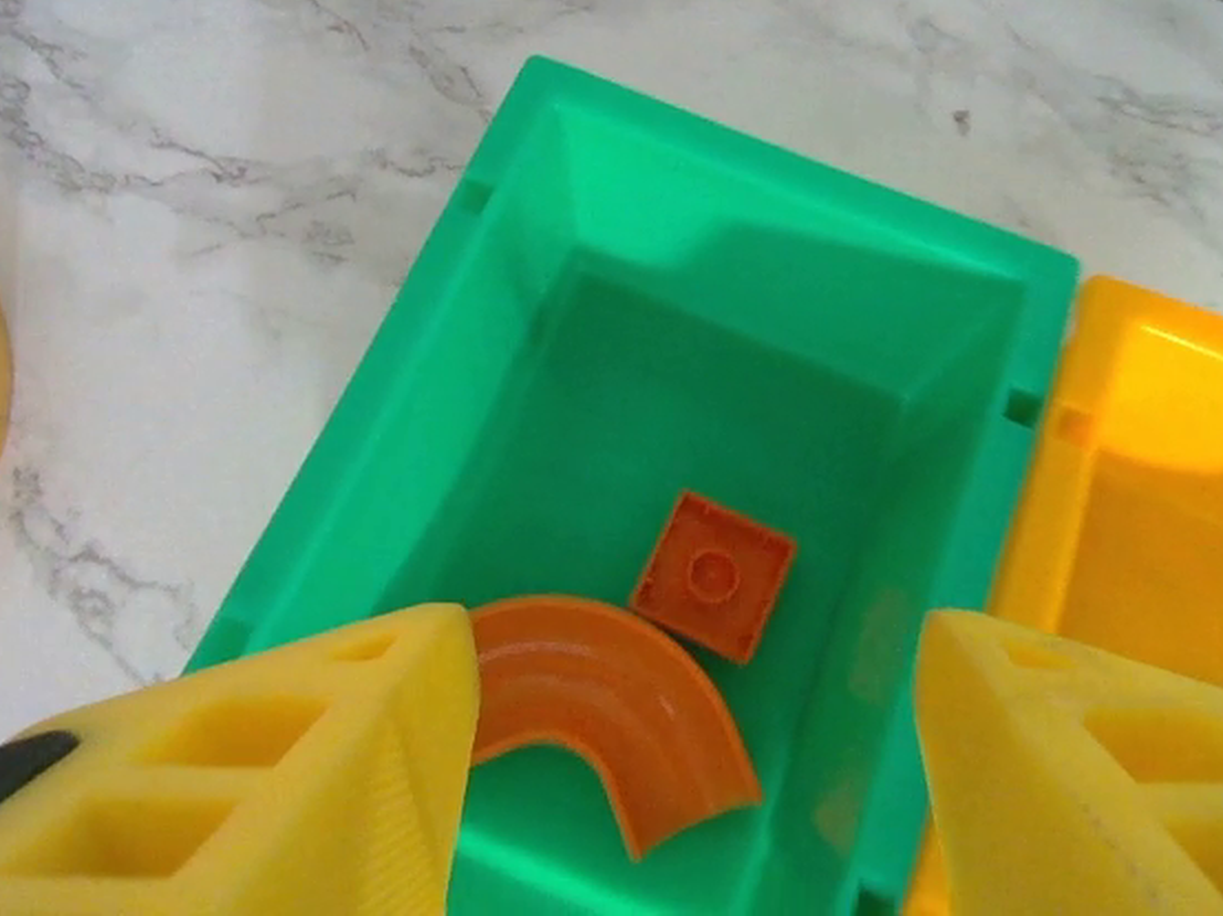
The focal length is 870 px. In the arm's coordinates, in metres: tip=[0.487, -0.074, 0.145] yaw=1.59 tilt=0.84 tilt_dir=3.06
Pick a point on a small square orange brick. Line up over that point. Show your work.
Small square orange brick: pixel (714, 577)
Spot straight below the gripper: (650, 657)
Error right in the picture ≈ 0.015 m
Error up in the picture ≈ 0.019 m
Picture right, in the arm's axes = (cos(yaw), sin(yaw)) = (cos(1.59), sin(1.59)) = (-0.019, 1.000)
Picture up, in the arm's axes = (-sin(yaw), cos(yaw)) = (-1.000, -0.019)
Move = error right * picture right + error up * picture up = 0.015 * (-0.019, 1.000) + 0.019 * (-1.000, -0.019) = (-0.019, 0.015) m
New position = tip + move = (0.487, -0.074) + (-0.019, 0.015) = (0.468, -0.059) m
Length of the move = sqrt((-0.019)^2 + 0.015^2) = 0.024 m
Lined up before moving (within 0.02 m)? 0.024 >= 0.02, so no
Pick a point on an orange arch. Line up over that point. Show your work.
Orange arch: pixel (617, 707)
Spot straight below the gripper: (650, 657)
Error right in the picture ≈ -0.007 m
Error up in the picture ≈ -0.011 m
Picture right, in the arm's axes = (cos(yaw), sin(yaw)) = (cos(1.59), sin(1.59)) = (-0.019, 1.000)
Picture up, in the arm's axes = (-sin(yaw), cos(yaw)) = (-1.000, -0.019)
Move = error right * picture right + error up * picture up = -0.007 * (-0.019, 1.000) + (-0.011) * (-1.000, -0.019) = (0.011, -0.007) m
New position = tip + move = (0.487, -0.074) + (0.011, -0.007) = (0.498, -0.081) m
Length of the move = sqrt(0.011^2 + (-0.007)^2) = 0.013 m
Lined up before moving (within 0.02 m)? 0.013 < 0.02, so yes
